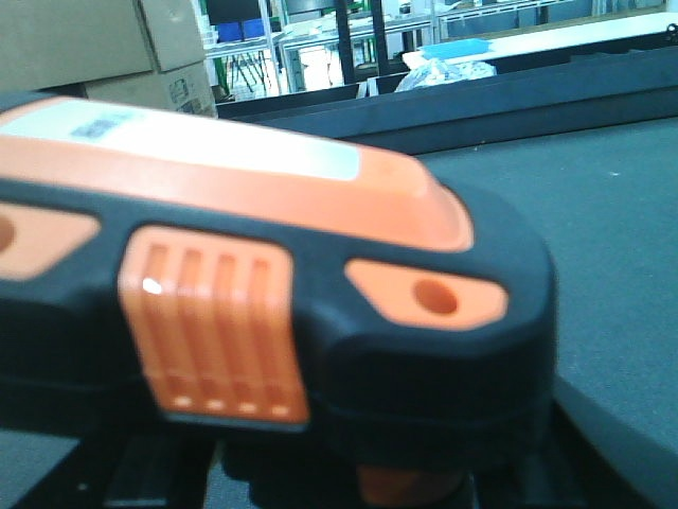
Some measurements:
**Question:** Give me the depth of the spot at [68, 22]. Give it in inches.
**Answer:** It's roughly 28 inches from the lens.

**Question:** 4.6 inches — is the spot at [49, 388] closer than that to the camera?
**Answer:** Yes

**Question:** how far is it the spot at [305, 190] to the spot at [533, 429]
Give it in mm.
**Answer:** Straight line: 44 millimetres.

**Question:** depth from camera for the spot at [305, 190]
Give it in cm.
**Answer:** About 7 centimetres.

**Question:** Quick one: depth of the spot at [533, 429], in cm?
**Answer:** It's roughly 7 centimetres from the lens.

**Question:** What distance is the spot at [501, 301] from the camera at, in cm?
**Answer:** About 6 centimetres.

